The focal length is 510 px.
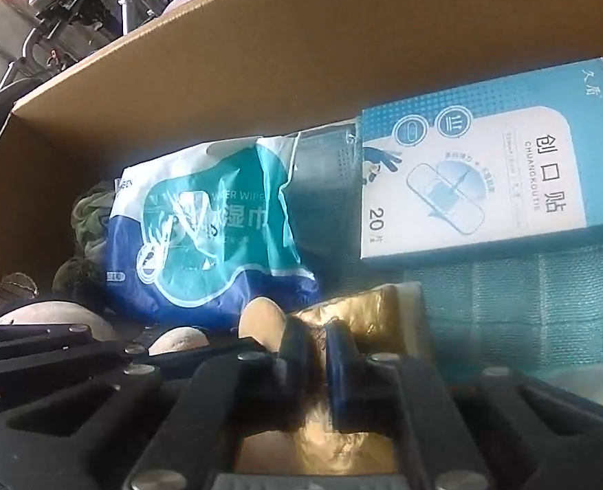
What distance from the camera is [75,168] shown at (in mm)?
348

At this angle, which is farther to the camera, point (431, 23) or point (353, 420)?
point (431, 23)

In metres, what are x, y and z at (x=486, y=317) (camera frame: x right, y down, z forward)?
(0.070, 0.028, 0.185)

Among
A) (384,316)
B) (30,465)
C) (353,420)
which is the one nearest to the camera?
(30,465)

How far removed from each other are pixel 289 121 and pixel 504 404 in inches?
8.33

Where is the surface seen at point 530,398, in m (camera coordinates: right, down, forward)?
(0.039, 0.027, 0.079)

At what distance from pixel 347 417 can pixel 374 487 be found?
30mm

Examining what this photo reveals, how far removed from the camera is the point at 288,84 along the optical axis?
23.6 centimetres

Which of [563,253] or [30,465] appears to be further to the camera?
[563,253]

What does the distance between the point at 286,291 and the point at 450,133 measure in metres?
0.092

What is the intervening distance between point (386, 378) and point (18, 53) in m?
1.656

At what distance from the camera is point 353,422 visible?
8.9cm

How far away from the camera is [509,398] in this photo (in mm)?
77

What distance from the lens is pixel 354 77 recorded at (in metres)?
0.223

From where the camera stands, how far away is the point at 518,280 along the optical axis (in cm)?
18.3

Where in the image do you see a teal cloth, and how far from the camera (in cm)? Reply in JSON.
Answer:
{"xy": [544, 302], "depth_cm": 17.5}

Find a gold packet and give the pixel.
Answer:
(359, 315)

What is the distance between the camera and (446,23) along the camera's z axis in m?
0.183

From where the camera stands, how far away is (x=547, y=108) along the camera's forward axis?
178 millimetres
